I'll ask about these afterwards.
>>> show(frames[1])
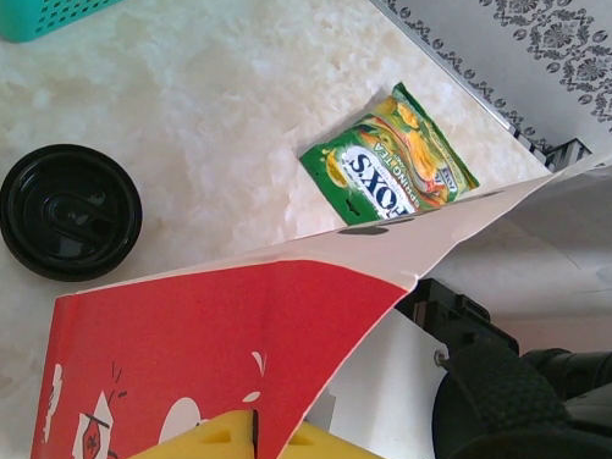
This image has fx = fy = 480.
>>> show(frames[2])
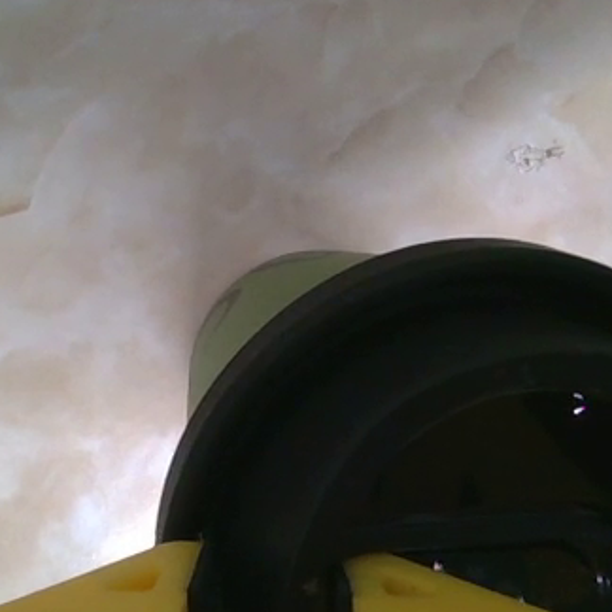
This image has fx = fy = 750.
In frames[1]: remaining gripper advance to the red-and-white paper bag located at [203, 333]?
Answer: It's 0.027 m.
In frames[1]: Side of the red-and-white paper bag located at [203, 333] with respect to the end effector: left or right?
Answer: Left, I think.
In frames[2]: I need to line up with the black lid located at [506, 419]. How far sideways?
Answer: Roughly 0.030 m right.
